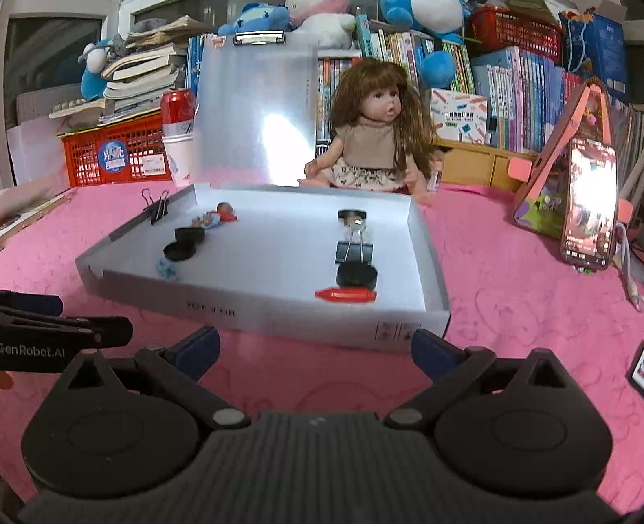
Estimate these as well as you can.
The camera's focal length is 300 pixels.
- the soda can at [177, 108] depth from viewpoint: 44.5 cm.
- sensor-to-point at [299, 292] distance: 24.3 cm.
- straight-line distance the soda can at [177, 108] to the doll at [374, 131]: 34.7 cm.
- the point at [361, 359] compared to the doll at [374, 131], nearer: The point at [361, 359].
- the point at [519, 309] depth estimate: 22.7 cm.
- Distance (the point at [456, 355], the point at [299, 292]): 16.4 cm.
- direct distance the point at [563, 127]–the point at [143, 49]: 80.7 cm.
- distance to the point at [563, 127] minus distance to the point at [456, 355]: 20.2 cm.
